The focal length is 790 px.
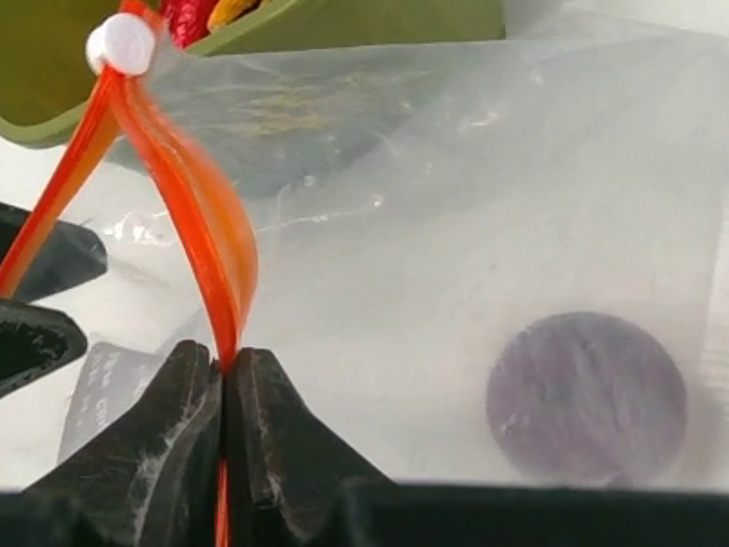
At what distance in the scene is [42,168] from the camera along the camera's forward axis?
64.4cm

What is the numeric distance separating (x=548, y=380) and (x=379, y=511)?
0.33 metres

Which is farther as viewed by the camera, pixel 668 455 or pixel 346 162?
pixel 346 162

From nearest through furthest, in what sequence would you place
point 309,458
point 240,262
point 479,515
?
1. point 479,515
2. point 309,458
3. point 240,262

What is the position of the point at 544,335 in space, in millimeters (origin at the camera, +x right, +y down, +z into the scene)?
(77, 27, 359)

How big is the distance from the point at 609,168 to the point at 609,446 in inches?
4.94

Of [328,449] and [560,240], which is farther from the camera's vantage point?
[560,240]

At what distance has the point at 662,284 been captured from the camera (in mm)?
364

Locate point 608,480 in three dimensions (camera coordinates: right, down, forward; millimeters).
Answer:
(97, 84, 338)

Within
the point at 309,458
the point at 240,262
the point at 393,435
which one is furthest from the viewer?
the point at 393,435

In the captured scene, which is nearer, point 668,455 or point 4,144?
point 668,455

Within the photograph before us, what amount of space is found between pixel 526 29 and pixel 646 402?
0.21 meters

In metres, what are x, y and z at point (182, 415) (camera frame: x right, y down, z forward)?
(-0.025, 0.019, 0.105)

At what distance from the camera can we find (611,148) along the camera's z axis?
382 mm

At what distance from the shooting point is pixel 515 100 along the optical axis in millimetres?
395

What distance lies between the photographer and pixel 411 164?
0.39 meters

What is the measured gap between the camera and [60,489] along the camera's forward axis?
0.08 m

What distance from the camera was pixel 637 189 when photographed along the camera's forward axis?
0.37 metres

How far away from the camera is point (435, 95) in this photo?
39.7cm

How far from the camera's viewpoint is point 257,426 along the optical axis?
10.3cm

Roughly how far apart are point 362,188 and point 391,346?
7.9 centimetres

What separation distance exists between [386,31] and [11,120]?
0.21 m

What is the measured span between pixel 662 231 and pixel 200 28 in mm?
296
